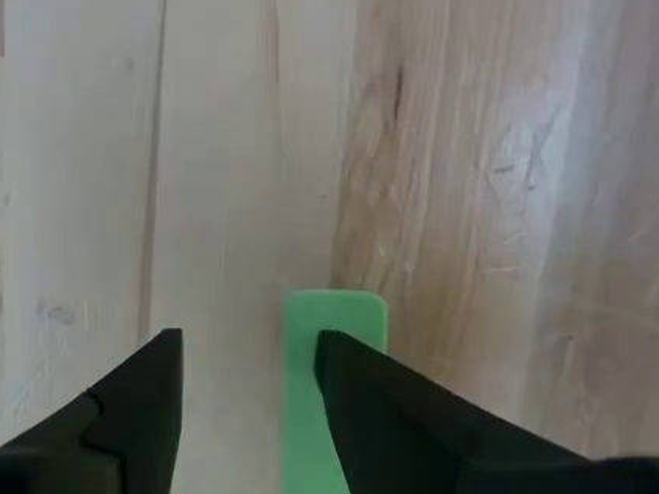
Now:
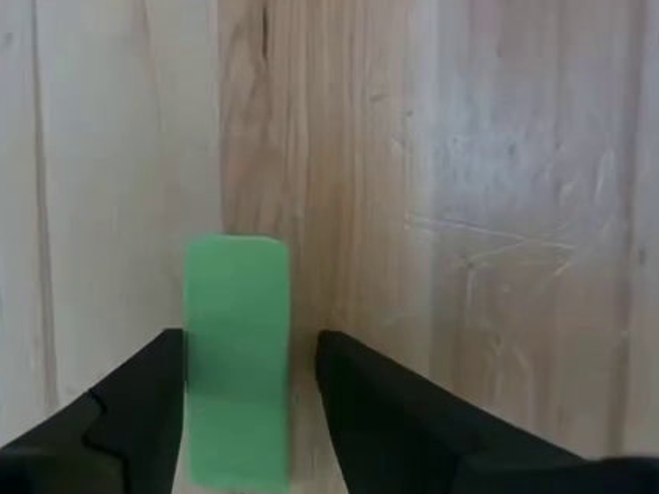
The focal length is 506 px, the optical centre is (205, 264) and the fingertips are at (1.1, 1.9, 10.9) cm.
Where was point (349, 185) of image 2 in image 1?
[461, 248]
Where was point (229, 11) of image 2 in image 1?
[364, 67]
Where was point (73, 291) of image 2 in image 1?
[173, 317]
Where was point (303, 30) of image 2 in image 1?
[438, 92]
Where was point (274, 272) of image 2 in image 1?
[372, 325]
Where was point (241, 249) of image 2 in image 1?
[340, 302]
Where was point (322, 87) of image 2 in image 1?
[448, 151]
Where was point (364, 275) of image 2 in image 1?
[464, 337]
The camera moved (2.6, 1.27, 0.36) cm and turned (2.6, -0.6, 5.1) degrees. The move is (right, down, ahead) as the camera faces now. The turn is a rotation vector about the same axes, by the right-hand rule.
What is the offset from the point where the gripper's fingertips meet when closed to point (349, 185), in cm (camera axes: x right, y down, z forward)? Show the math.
Match in image 1: (461, 248)
Lens distortion: small
Corrected for the turn = (461, 248) rotated by (-2.6, 0.6, -5.1) degrees = (466, 248)
Shift in x = 466 - 349 = 117 px
Pixels from centre = 466 - 205 = 261 px
Depth = (focal length * move right - pixels from centre * move ahead) / shift = (506 * 2.6 - 261 * 0.36) / 117 = (1315.6 - 93.96) / 117 = 1221.64 / 117 = 10.4 cm
Right of the camera = (x - centre x) * depth / focal length = (349 - 205) * 10.4 / 506 = 3.0 cm
Down from the camera = (y - centre y) * depth / focal length = (185 - 264) * 10.4 / 506 = -1.6 cm
Offset = (right, down, depth) - fingertips = (3.0, -1.6, 10.4) - (1.1, 1.9, 10.9) = (1.9, -3.5, -0.5) cm
Between the fingers? no
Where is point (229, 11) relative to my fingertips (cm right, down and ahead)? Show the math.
Match in image 1: (364, 67)
Lens distortion: small
Corrected for the turn = (364, 67) rotated by (-2.6, 0.6, -5.1) degrees = (350, 79)
Shift in x = 350 - 229 = 121 px
Pixels from centre = 350 - 205 = 145 px
Depth = (focal length * move right - pixels from centre * move ahead) / shift = (506 * 2.6 - 145 * 0.36) / 121 = (1315.6 - 52.2) / 121 = 1263.4 / 121 = 10.4 cm
Right of the camera = (x - centre x) * depth / focal length = (229 - 205) * 10.4 / 506 = 0.5 cm
Down from the camera = (y - centre y) * depth / focal length = (11 - 264) * 10.4 / 506 = -5.2 cm
Offset = (right, down, depth) - fingertips = (0.5, -5.2, 10.4) - (1.1, 1.9, 10.9) = (-0.6, -7.1, -0.5) cm
Between the fingers? no
